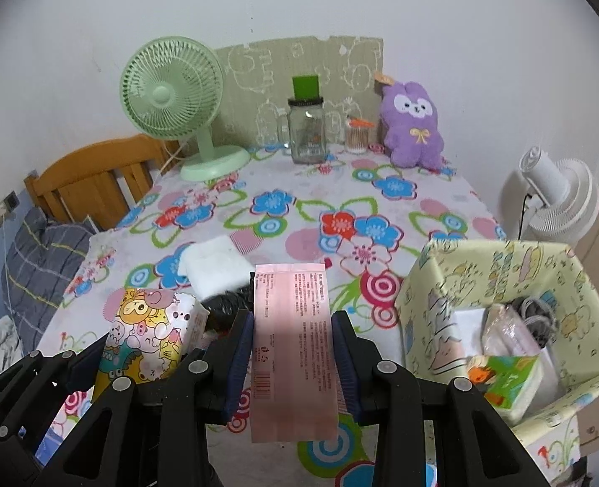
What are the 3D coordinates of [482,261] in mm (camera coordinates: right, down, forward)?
(157, 14, 180)

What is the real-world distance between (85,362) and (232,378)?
87 mm

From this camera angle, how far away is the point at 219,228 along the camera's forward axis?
15.25 inches

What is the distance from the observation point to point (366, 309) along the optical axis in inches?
10.13

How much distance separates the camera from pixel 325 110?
1.923ft

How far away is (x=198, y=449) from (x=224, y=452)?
0.552 feet

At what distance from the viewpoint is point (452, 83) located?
0.481 metres

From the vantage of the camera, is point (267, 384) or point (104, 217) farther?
point (104, 217)

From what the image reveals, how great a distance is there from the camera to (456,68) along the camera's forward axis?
17.71 inches

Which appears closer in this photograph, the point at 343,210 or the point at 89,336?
the point at 89,336

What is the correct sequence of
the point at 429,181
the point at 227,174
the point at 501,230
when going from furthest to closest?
1. the point at 227,174
2. the point at 429,181
3. the point at 501,230

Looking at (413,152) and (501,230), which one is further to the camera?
(413,152)

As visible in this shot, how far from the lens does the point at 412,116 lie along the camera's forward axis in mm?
464

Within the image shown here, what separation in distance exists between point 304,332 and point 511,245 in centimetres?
19.6

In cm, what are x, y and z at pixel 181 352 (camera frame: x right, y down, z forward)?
(-5.6, 5.2, 10.7)

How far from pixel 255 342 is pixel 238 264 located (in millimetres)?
189

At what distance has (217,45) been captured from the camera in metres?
0.477

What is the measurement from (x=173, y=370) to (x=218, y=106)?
45.9 centimetres

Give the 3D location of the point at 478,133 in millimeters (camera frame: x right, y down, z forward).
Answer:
(502, -314, 550)

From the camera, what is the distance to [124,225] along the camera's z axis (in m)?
0.427

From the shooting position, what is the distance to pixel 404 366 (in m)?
0.205

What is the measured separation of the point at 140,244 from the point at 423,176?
546 millimetres

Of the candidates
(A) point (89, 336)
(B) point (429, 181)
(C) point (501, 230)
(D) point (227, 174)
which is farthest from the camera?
(D) point (227, 174)
